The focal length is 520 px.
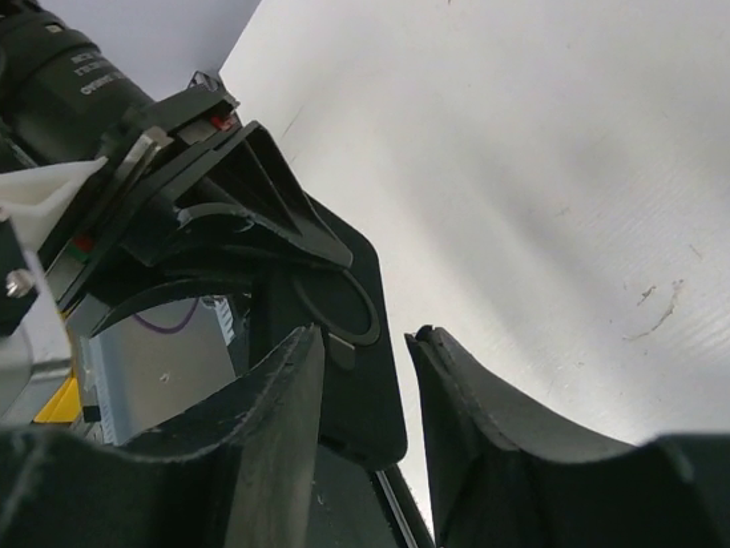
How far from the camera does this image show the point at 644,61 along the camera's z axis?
32.5 cm

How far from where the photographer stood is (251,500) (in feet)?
0.222

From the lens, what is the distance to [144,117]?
163 mm

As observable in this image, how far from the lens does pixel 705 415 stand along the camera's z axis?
275mm

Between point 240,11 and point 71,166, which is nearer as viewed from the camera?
point 71,166

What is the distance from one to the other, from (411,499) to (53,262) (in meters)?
0.332

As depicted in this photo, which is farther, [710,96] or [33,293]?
[710,96]

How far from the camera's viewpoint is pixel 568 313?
1.106ft

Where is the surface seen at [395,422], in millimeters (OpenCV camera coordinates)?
(13, 61, 211)

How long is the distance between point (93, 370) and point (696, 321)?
0.924 m

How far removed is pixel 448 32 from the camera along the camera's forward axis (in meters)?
0.444

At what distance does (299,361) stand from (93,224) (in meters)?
0.088

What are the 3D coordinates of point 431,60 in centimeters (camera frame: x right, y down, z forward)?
(5.9, -18.8, 45.3)

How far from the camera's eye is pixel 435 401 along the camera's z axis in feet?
0.383

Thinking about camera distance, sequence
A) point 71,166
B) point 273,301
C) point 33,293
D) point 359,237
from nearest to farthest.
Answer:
point 33,293 → point 71,166 → point 273,301 → point 359,237

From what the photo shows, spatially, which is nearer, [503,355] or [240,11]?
[503,355]

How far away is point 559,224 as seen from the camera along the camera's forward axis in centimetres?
35.0

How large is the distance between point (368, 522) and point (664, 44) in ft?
1.346

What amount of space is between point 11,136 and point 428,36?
0.378 metres

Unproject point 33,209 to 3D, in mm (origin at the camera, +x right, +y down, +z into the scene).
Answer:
(-86, -17, 134)

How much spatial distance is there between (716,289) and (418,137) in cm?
26.0

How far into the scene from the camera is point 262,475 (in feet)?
0.242

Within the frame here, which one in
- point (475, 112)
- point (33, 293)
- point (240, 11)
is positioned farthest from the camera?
point (240, 11)
